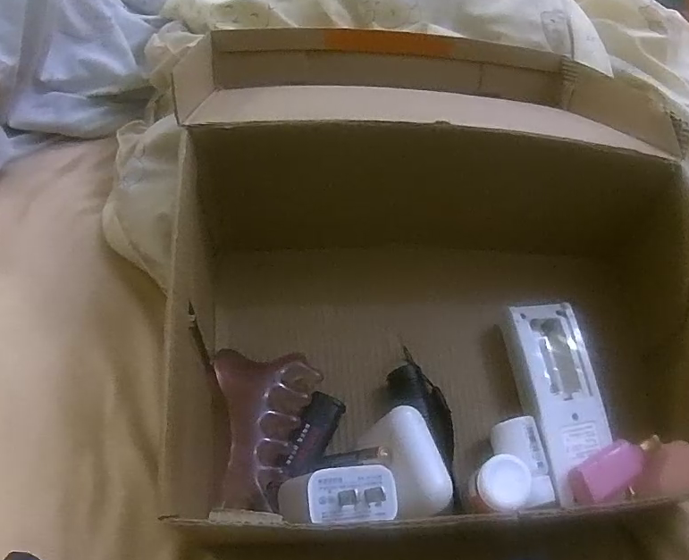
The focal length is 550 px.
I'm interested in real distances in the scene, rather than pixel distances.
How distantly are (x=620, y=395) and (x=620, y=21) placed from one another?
0.456 metres

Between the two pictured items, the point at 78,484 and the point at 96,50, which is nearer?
the point at 78,484

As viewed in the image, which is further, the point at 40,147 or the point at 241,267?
the point at 40,147

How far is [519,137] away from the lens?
0.268m

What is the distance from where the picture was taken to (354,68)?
16.13 inches

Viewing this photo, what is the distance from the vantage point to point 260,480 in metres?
0.245

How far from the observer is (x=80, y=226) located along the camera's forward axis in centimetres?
39.9

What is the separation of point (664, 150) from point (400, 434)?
0.240 m

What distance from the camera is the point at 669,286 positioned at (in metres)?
0.297

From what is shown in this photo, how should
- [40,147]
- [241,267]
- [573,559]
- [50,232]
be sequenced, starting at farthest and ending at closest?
[40,147] → [50,232] → [241,267] → [573,559]

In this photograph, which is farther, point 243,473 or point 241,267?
point 241,267

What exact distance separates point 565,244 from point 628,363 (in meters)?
0.087

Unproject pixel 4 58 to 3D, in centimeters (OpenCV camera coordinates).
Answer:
(-28.5, -21.5, 39.6)

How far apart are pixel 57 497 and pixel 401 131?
0.253 m

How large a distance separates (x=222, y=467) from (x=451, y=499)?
0.113 m

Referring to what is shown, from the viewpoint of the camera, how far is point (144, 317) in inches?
12.96

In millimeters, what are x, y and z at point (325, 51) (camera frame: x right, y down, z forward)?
(-10, -179, 404)

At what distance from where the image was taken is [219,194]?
0.935 feet

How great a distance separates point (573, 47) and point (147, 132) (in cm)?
37.0

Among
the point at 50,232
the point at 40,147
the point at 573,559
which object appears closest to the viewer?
the point at 573,559

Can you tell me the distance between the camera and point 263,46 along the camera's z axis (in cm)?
39.5

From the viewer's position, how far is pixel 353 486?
21.8 cm

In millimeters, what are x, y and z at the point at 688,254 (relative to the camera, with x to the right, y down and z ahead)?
(200, -25, 278)
